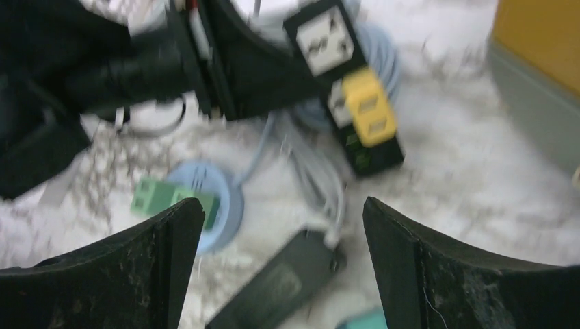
Input: To back off from the yellow plug at (367,104), should the gripper head right or left in the camera's view?
Options: left | right
Output: left
Input: If you rotated this photo by 180 degrees, would the yellow plug at (367,104) be the lower of the two, compared with the teal plug at (373,315)?
Options: no | yes
Output: yes
